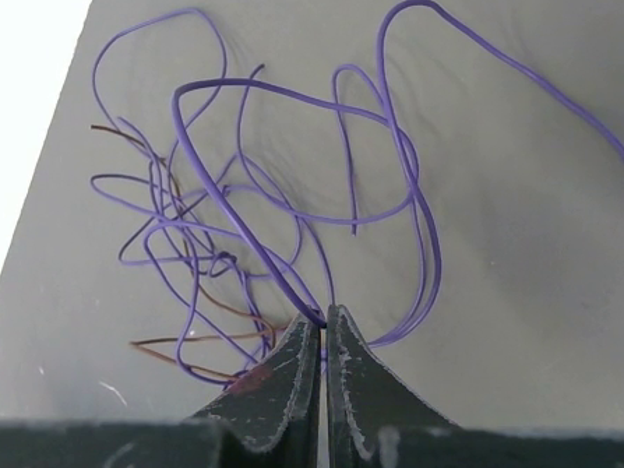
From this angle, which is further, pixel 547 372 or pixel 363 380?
pixel 547 372

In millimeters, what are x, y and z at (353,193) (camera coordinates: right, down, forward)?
(18, -17, 232)

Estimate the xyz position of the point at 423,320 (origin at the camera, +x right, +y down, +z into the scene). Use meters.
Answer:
(0.044, 0.034, 0.212)

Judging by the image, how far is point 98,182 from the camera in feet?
1.289

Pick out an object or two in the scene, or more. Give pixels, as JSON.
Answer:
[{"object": "purple cable", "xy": [258, 243]}]

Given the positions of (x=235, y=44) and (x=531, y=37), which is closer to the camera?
(x=531, y=37)

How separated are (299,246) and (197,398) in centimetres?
13.0

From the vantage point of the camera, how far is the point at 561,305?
17.4cm

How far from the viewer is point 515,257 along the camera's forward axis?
184mm

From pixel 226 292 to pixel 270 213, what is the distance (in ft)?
0.187

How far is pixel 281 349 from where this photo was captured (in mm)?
109

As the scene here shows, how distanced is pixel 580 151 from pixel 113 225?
0.309 metres

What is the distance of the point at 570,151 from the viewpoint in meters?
0.169

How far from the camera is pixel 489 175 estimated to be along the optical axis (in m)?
0.189

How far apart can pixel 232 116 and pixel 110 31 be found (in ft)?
0.467

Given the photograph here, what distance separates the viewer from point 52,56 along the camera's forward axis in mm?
440

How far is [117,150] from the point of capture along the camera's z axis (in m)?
0.370

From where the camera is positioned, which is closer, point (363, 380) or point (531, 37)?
point (363, 380)
